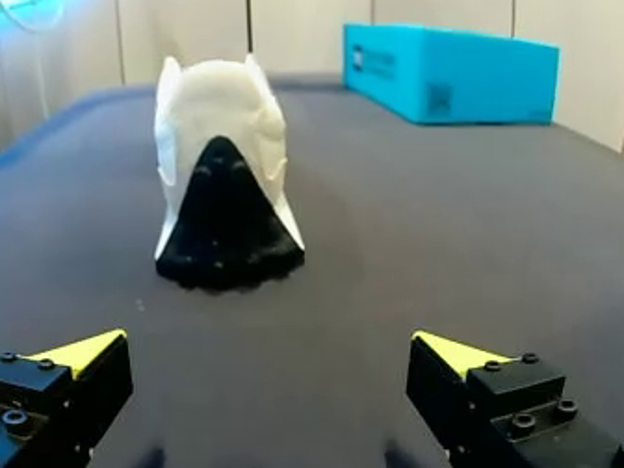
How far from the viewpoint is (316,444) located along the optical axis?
0.14 metres

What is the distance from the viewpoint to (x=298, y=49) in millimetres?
1726

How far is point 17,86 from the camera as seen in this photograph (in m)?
1.62

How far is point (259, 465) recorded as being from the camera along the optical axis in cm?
12.9

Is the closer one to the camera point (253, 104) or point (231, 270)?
point (253, 104)

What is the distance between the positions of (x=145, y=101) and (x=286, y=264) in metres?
0.65

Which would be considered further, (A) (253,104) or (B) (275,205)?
(B) (275,205)

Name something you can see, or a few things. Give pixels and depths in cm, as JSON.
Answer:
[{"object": "shoe", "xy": [223, 188], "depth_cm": 19.5}]

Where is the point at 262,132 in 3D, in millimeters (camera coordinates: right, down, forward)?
(-26, -54, 204)

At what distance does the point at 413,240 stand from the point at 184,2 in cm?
180.1

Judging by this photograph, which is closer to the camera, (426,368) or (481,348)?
(426,368)

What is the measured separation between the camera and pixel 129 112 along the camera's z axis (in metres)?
0.63

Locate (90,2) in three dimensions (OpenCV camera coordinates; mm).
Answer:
(-1153, -1209, 1550)

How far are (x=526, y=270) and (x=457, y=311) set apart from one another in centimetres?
7.2

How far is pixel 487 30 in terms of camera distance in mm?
1771

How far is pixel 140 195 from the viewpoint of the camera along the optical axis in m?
0.33

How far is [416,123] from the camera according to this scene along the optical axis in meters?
0.54

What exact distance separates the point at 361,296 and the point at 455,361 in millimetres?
129
